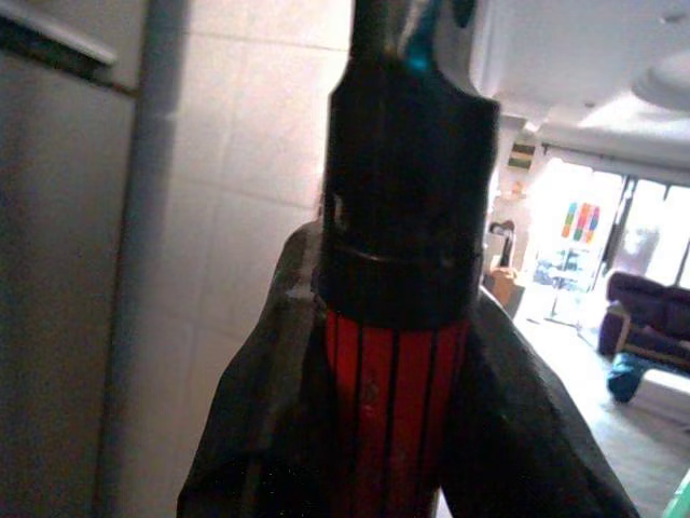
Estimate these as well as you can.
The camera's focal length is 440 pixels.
Can you tell how far the red ribbed dustpan handle at column 395, row 400 is from the camera (centimetres)? Digits only. -> 6.1
Estimate depth: the spot at column 225, row 54. [centimetres] Digits only. -> 63.0
Of the spot at column 363, row 480 and the spot at column 268, row 173, which has the smaller depth? -> spot at column 363, row 480
Depth reading at the spot at column 344, row 453 (centimetres)? Digits only. -> 6.6
Assess if the spot at column 192, row 69 is at a larger distance from the camera than the spot at column 367, row 394. -> Yes
